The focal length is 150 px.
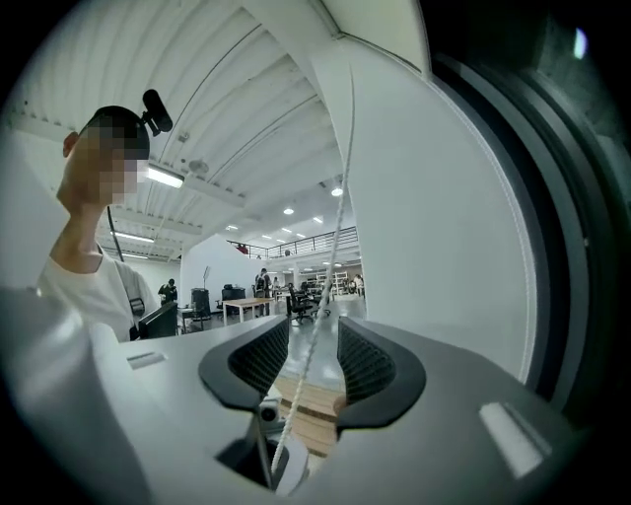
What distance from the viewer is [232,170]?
5.151ft

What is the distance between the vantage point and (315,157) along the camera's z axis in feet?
5.189

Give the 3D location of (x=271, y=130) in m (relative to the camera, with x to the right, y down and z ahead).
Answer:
(-0.419, -1.090, 1.175)

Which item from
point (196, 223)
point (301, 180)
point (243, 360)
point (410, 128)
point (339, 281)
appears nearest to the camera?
point (243, 360)

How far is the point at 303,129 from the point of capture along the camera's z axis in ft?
3.970

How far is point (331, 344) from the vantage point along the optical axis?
214.1 centimetres

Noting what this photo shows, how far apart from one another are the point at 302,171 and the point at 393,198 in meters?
1.747

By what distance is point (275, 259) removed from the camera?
4568mm

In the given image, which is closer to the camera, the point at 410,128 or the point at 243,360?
the point at 243,360

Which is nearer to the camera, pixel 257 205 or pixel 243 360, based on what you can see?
pixel 243 360

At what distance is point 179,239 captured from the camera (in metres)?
3.150

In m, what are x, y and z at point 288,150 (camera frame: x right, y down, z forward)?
(-0.297, -1.031, 1.440)

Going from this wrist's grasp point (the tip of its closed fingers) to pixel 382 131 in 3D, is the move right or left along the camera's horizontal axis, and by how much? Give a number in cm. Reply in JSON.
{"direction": "right", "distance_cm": 11.6}

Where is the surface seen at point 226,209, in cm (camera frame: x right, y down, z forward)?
(-155.5, -62.1, 231.9)

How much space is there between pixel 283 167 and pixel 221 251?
3.535 meters

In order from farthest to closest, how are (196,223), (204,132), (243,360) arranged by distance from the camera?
(196,223) > (204,132) > (243,360)

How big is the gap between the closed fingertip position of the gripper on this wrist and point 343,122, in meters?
0.327

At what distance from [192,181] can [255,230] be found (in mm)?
2763

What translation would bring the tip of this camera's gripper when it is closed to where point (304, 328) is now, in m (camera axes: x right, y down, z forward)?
(-0.233, 1.689, 2.734)

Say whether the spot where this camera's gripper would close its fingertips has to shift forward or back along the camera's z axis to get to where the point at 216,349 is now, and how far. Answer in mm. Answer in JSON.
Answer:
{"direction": "back", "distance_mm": 56}

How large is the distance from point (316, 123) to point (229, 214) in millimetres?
1961

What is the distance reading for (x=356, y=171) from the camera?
0.215 meters

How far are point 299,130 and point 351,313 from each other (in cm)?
380.0

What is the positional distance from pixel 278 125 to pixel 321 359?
2.781 m

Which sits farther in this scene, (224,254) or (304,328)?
(224,254)

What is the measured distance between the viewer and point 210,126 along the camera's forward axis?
966 millimetres

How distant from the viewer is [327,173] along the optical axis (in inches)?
61.86
